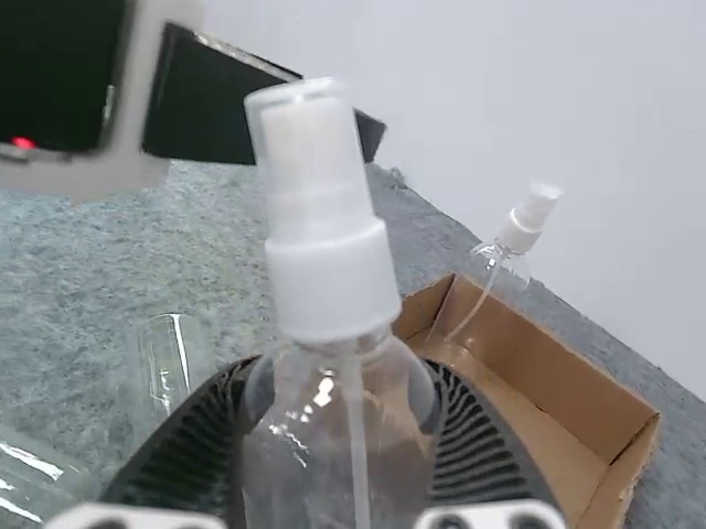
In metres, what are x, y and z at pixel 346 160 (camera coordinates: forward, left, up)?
(0.081, 0.003, 0.017)

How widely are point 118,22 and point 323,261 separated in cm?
5.8

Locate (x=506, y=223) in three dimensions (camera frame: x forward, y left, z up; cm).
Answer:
(29.2, -8.4, 2.5)

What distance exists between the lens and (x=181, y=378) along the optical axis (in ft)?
0.920

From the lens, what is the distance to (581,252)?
0.486m

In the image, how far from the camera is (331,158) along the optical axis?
80mm

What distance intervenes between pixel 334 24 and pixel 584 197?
0.394 m

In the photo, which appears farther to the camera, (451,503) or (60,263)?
(60,263)

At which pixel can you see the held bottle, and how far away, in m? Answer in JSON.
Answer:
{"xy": [325, 281], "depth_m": 0.084}

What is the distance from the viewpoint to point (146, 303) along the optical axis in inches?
12.69

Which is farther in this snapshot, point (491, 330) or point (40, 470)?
point (491, 330)

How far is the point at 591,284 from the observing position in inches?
19.11

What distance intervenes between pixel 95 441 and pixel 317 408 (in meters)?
0.193

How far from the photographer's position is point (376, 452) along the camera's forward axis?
0.094 meters

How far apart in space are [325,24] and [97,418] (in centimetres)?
58.0

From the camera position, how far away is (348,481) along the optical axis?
0.095 m

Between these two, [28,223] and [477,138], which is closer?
[28,223]

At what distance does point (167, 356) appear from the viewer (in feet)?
0.955
